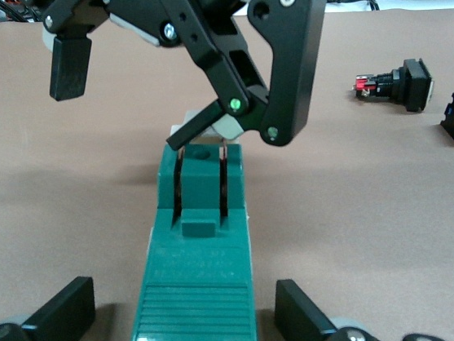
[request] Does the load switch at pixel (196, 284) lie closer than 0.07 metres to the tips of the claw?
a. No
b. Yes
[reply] b
